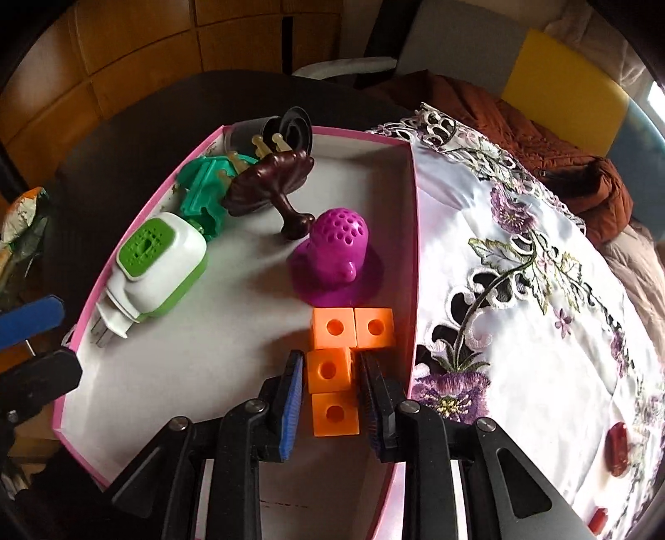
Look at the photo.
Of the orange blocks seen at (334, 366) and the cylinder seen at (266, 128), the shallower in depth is the orange blocks.
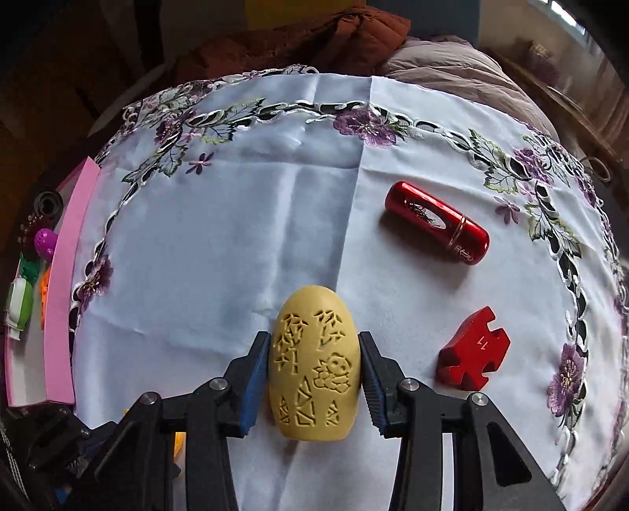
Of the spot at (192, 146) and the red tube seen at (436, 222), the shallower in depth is the red tube seen at (436, 222).
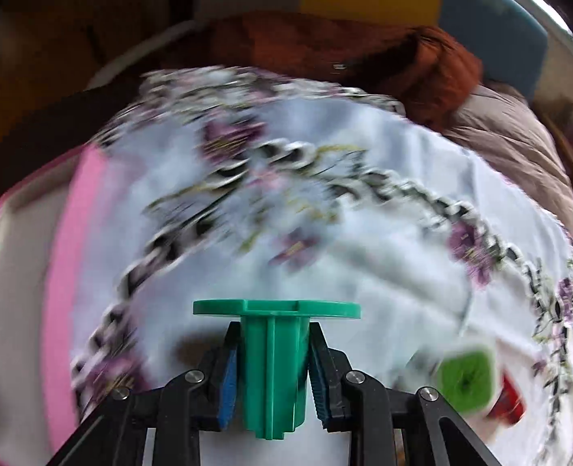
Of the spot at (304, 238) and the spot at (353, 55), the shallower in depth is the spot at (304, 238).
